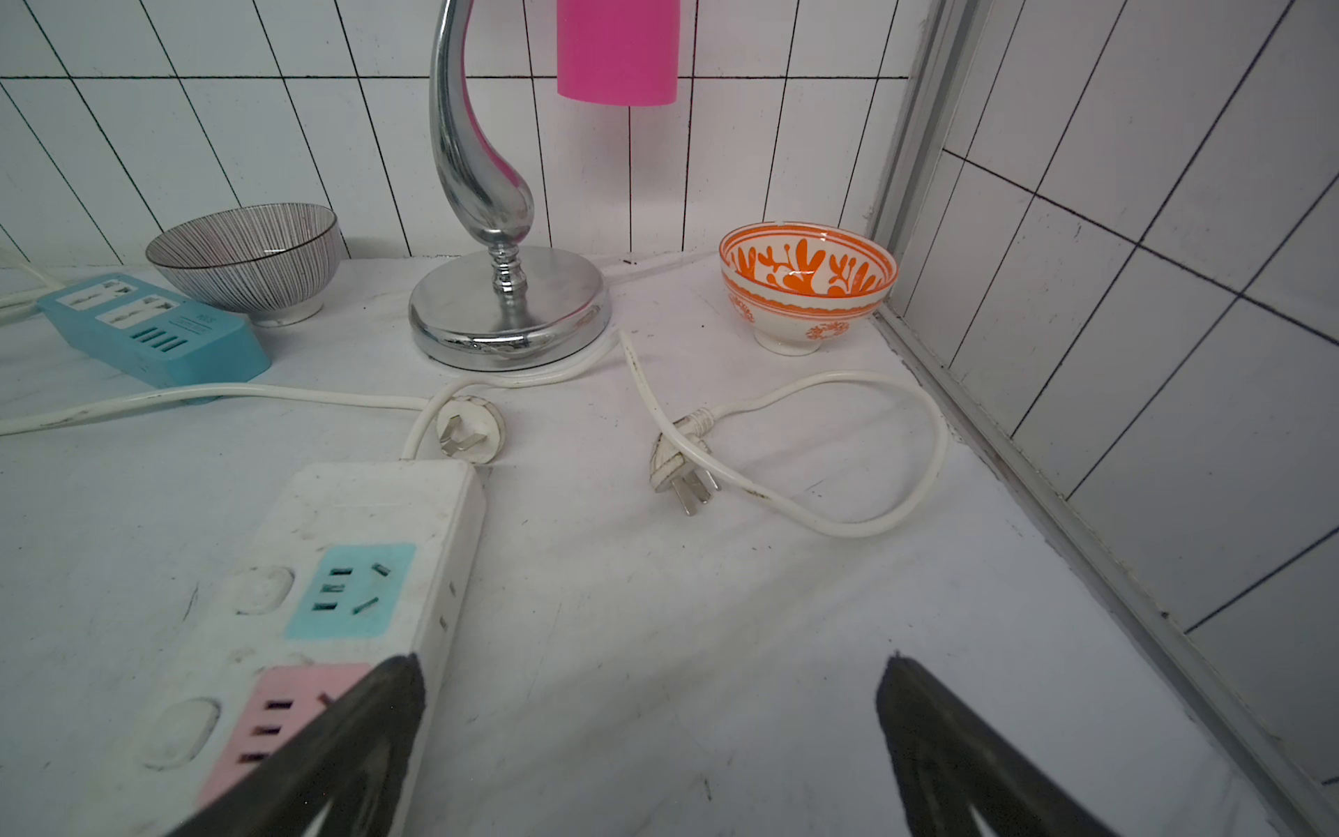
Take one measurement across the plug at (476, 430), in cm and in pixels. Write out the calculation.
Actual span ≈ 3.7 cm
Edges: (436, 419), (504, 439)
Apparent span = √((504 - 436)² + (439 - 419)²) = 71 px
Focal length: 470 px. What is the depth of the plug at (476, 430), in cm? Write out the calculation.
Depth = focal length × actual span / apparent span = 470 × 3.7 / 71 = 24.5 cm
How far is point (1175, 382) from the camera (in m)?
0.23
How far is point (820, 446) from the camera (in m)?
0.27
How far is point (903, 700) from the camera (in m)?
0.09
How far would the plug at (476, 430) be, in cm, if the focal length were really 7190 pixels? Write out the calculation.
Depth = focal length × actual span / apparent span = 7190 × 3.7 / 71 = 374.7 cm
